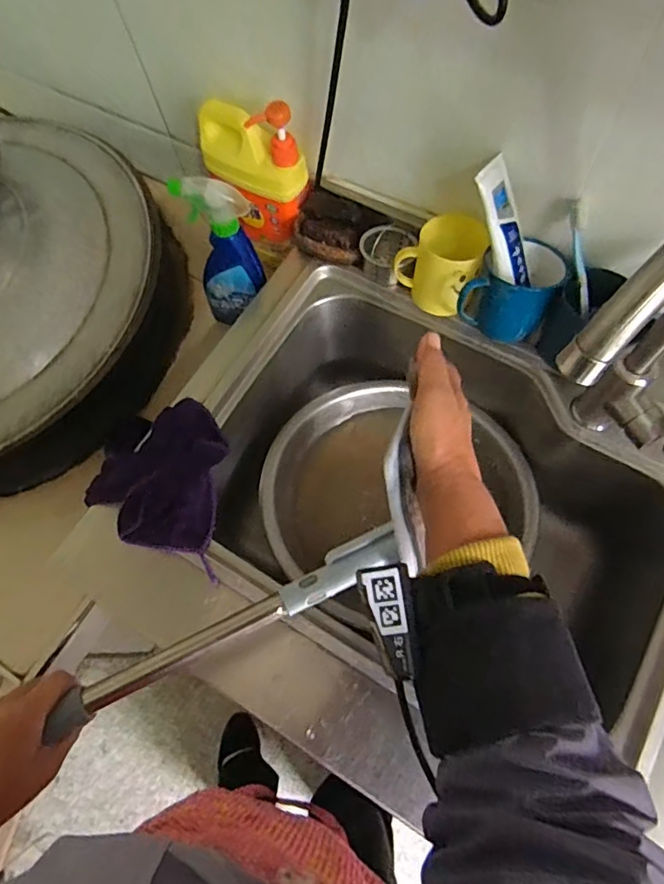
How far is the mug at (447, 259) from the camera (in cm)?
63.9
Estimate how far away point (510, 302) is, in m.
0.571
